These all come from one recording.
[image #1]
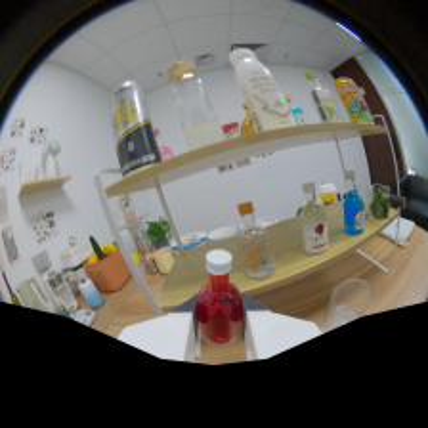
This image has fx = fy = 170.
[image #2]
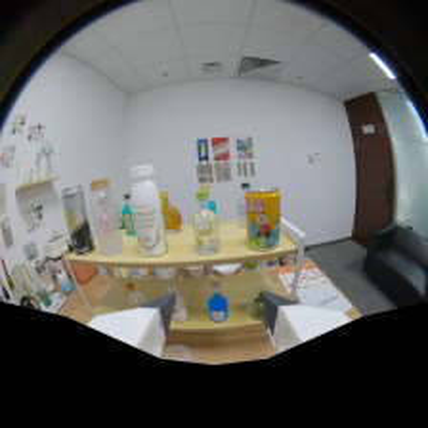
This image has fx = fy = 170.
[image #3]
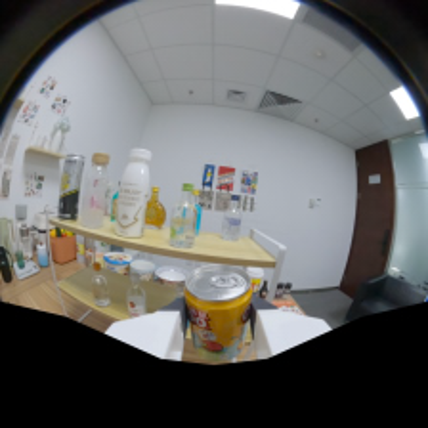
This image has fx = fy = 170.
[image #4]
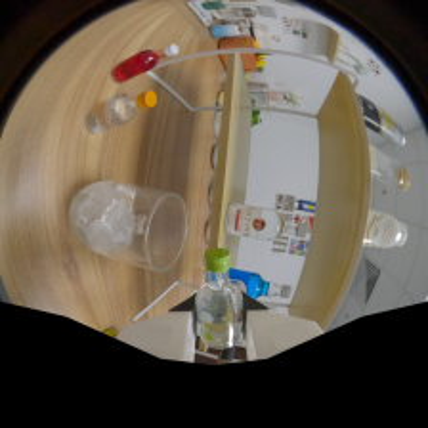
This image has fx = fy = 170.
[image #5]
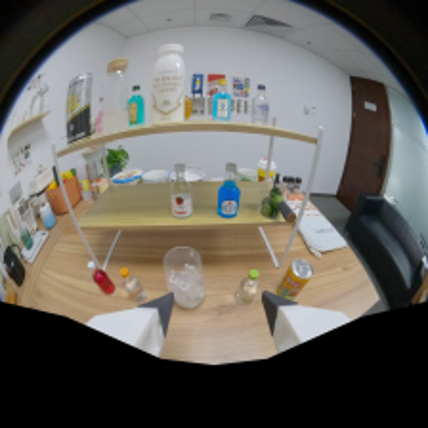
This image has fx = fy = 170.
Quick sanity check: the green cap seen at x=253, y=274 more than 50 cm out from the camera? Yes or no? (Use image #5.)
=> No
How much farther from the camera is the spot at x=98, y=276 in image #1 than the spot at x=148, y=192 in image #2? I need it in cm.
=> 29.3
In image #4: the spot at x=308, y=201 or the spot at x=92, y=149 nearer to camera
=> spot at x=92, y=149
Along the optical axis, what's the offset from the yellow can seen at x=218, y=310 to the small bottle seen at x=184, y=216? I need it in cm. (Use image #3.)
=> 14.8
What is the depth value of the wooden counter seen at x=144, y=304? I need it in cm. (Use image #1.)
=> 45.0
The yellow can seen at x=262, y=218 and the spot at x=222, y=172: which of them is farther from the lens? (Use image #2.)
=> spot at x=222, y=172
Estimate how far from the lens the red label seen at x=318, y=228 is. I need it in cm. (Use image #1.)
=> 18.4
